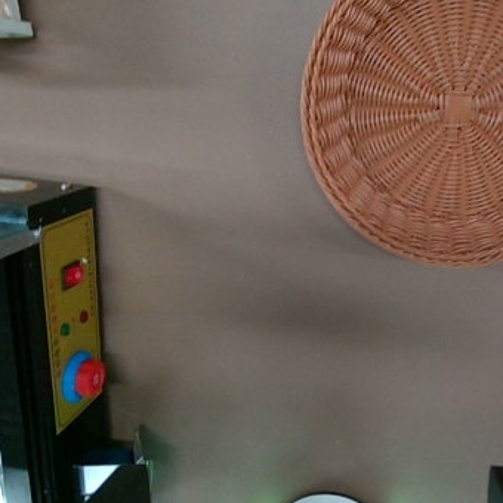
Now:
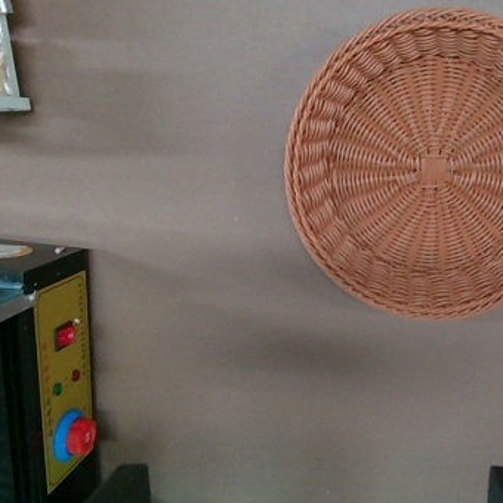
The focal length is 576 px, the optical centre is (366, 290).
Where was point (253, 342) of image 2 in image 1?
[265, 287]
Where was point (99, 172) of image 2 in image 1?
[106, 105]
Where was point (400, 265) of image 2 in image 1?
[418, 209]
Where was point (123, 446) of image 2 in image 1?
[132, 389]
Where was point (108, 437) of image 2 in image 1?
[117, 380]
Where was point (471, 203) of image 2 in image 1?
[496, 145]
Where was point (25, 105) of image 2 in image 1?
[27, 31]
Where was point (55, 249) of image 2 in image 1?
[61, 185]
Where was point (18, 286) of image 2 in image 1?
[22, 221]
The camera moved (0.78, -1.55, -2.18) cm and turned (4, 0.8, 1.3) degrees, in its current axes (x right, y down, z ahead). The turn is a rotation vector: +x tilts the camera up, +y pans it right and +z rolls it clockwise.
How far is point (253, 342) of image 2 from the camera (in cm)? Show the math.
In image 1: (265, 287)
Lens distortion: small
Corrected for the turn = (265, 287) rotated by (-4, -0.8, -1.3) degrees = (257, 330)
Shift in y = 330 - 342 = -12 px
Pixels from centre = 330 - 290 = 40 px
Depth = (focal length × move down - pixels from centre × move ahead) / shift = (576 × (-1.55) - 40 × (-2.18)) / (-12) = (-892.8 - (-87.2)) / (-12) = -805.6 / (-12) = 67.1 cm
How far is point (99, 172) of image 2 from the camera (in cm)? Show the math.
In image 1: (106, 105)
Lens distortion: small
Corrected for the turn = (106, 105) rotated by (-4, -0.8, -1.3) degrees = (98, 153)
Shift in y = 153 - 172 = -19 px
Pixels from centre = 153 - 290 = -137 px
Depth = (focal length × move down - pixels from centre × move ahead) / shift = (576 × (-1.55) - (-137) × (-2.18)) / (-19) = (-892.8 - 298.66) / (-19) = -1191.46 / (-19) = 62.7 cm
